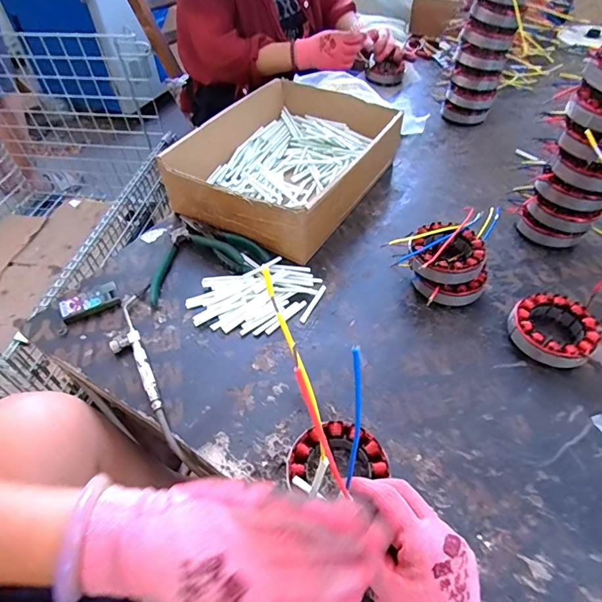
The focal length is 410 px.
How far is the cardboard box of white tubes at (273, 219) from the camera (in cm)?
64.7
